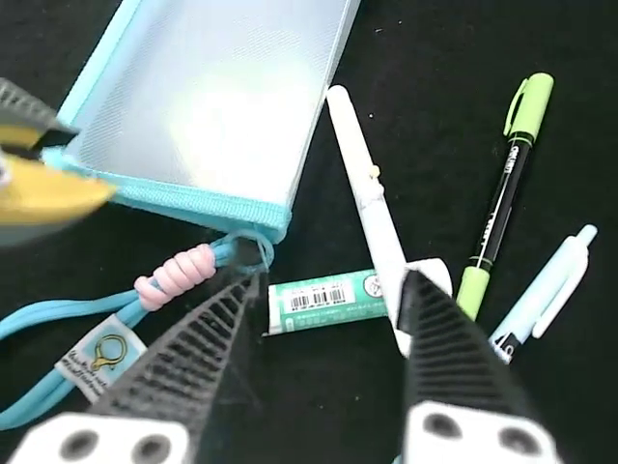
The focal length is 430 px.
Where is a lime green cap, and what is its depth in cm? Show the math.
Position in the image: (535, 89)
Edges: (512, 100), (544, 110)
Apparent span = sqrt((544 - 512)**2 + (110 - 100)**2) = 34 px
Real span ~ 1.6 cm
Depth = focal length * real span / apparent span = 430 * 1.6 / 34 = 20.2 cm
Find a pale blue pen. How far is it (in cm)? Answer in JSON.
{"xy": [544, 299], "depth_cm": 17.0}
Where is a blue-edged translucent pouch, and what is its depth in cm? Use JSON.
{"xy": [196, 97], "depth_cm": 22.4}
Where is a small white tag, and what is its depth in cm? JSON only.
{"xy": [93, 364], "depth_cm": 17.5}
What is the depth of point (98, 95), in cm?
22.5
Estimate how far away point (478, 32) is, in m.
0.234
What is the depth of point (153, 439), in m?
0.076
